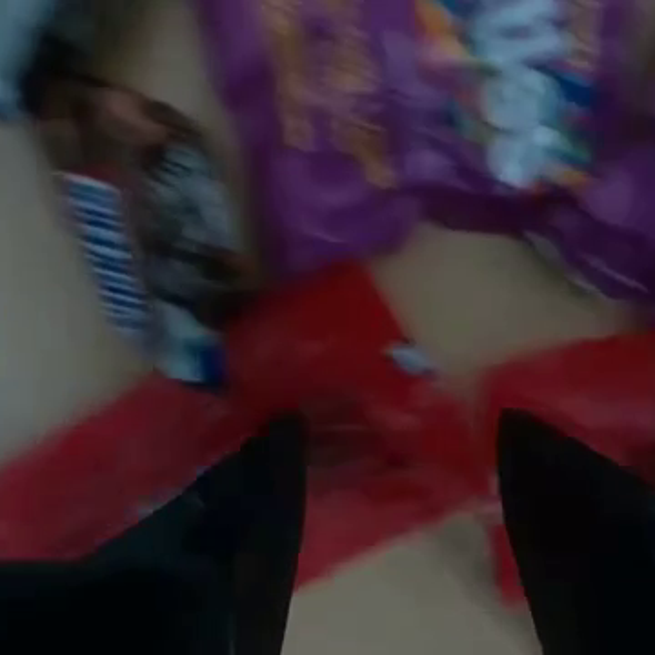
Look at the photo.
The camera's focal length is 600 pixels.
[INFO] Up/down (gripper camera) from the tool axis to the purple packet at pixel [413, 106]: up
[INFO] the purple packet at pixel [413, 106] offset from fingertips along pointing direction: 0.7 cm
